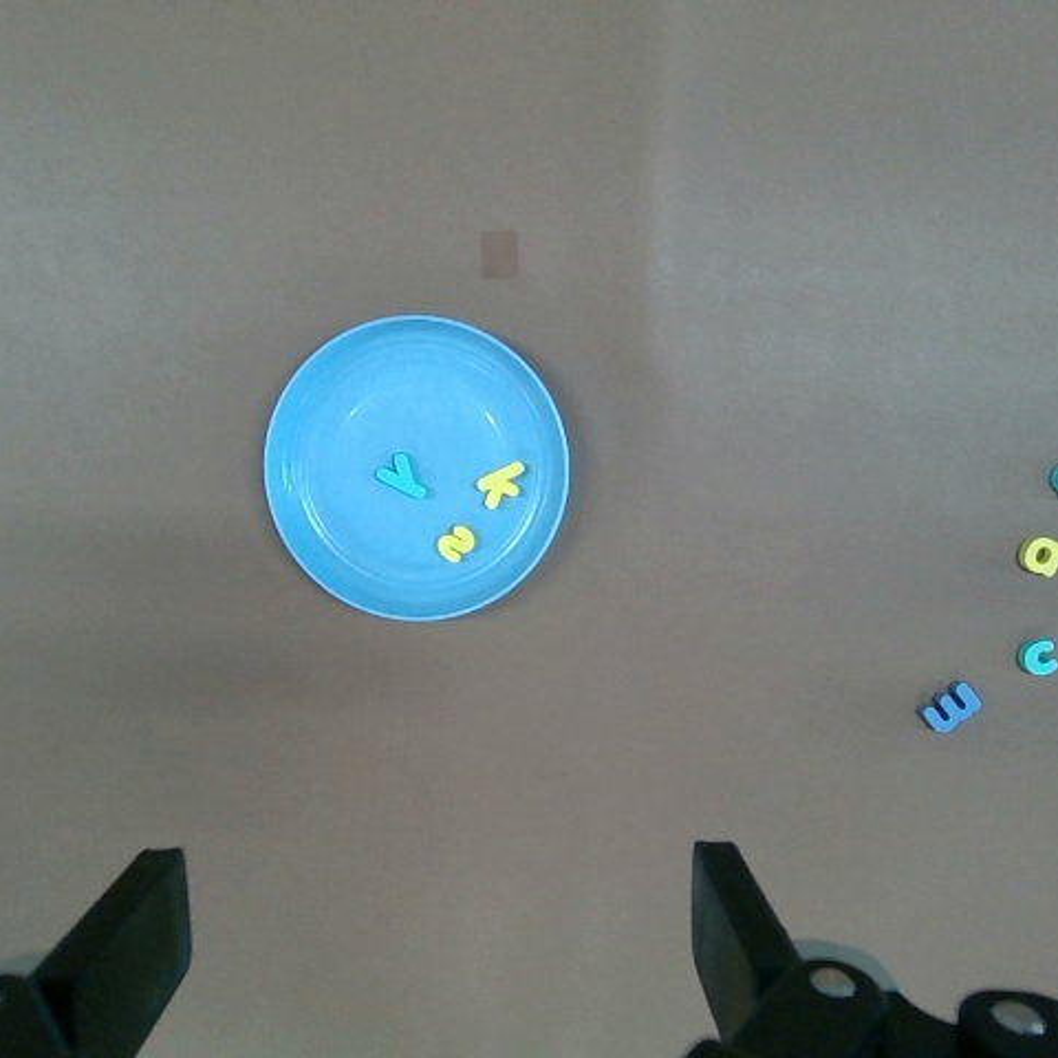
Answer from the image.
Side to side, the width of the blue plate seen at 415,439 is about eight inches.
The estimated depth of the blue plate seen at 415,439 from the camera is twenty-two inches.
